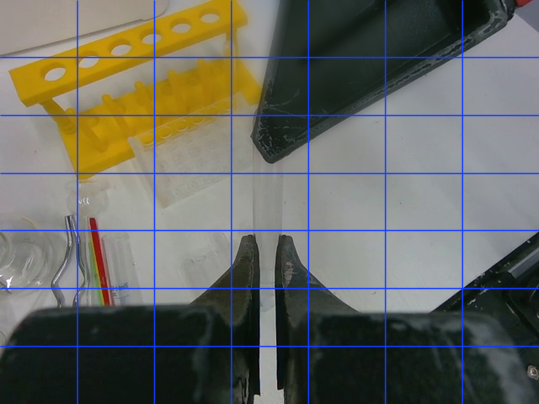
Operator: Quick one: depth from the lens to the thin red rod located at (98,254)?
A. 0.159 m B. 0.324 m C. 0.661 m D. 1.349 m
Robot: B.
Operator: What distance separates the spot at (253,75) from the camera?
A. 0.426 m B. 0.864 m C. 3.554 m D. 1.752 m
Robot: A.
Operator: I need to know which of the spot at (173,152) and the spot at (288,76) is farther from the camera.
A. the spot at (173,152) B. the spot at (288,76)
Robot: A.
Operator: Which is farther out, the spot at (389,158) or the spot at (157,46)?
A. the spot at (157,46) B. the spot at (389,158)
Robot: B.
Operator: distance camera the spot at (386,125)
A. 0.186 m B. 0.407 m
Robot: B.
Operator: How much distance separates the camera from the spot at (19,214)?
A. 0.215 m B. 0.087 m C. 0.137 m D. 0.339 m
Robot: D.
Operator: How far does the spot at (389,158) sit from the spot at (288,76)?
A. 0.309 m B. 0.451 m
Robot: A.
